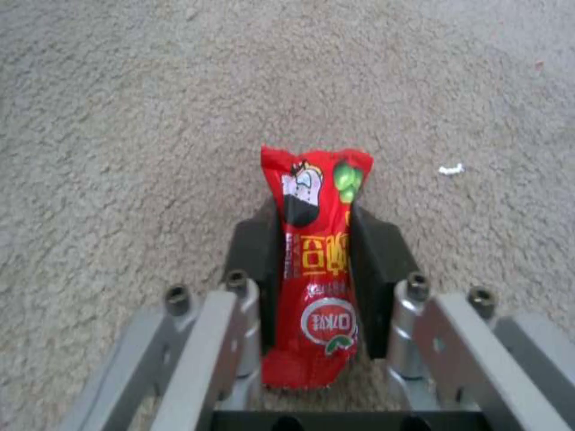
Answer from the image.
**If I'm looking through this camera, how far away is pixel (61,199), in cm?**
Pixel (61,199) is at a depth of 12.1 centimeters.

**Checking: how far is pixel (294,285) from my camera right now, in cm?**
The depth of pixel (294,285) is 10.5 centimeters.

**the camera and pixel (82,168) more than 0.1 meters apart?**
yes

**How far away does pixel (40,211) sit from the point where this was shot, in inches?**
The distance from the camera to pixel (40,211) is 4.6 inches.

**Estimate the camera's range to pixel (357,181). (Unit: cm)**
Seen from the camera, pixel (357,181) lies at a depth of 11.6 centimeters.

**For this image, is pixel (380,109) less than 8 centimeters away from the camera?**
no

